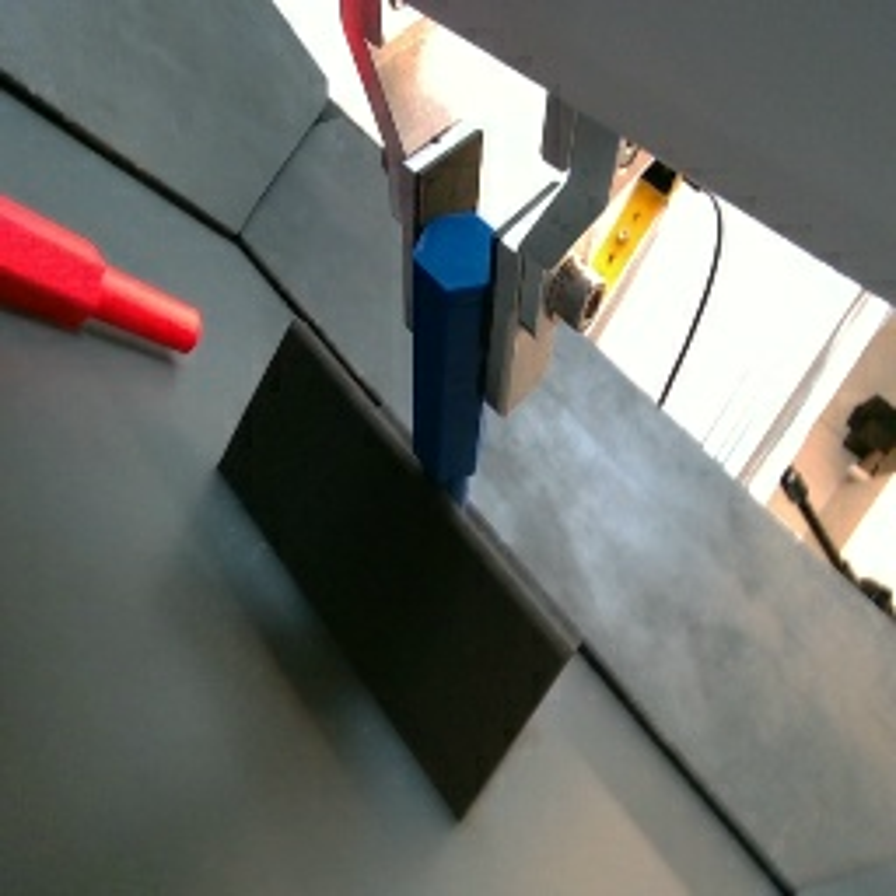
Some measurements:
Query: Suppose the camera sits at the origin with axes x right, y up, z backward. Where, in inches, is the peg?
Result: (0.1, 0.8, -5.0)
Query: What is the camera-relative position of the fixture, in inches, with the axes x right, y up, z backward?
Result: (-0.8, -1.1, -6.6)
